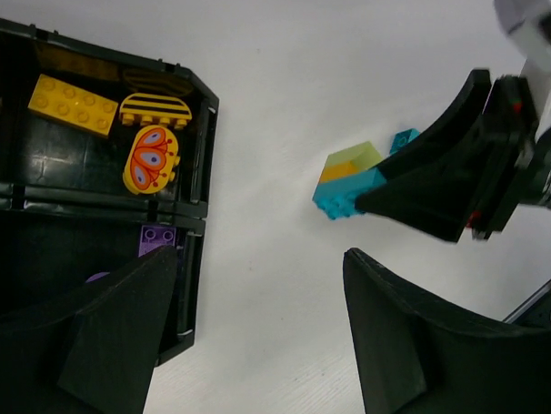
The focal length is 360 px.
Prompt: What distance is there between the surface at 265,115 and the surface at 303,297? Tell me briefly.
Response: Roughly 8.3 inches.

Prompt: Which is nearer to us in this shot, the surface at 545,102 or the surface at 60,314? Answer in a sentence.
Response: It looks like the surface at 60,314 is nearer.

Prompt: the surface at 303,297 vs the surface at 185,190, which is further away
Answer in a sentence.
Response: The surface at 303,297 is deeper.

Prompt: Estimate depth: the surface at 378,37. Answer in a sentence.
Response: The surface at 378,37 sits about 18.5 inches away.

